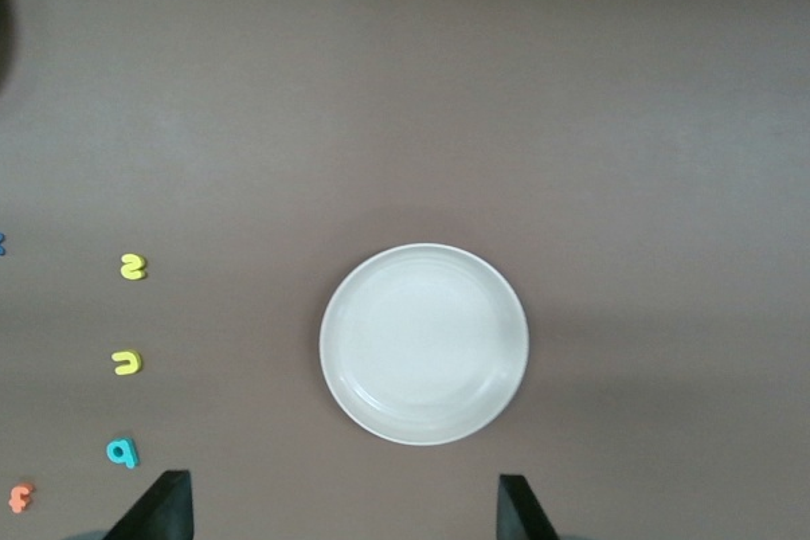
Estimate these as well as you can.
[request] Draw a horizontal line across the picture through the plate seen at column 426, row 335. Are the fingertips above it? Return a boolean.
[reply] false
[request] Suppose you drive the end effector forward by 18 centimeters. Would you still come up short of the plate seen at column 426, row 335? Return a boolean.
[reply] true
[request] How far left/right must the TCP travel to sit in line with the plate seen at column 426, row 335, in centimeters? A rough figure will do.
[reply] 6 centimeters right
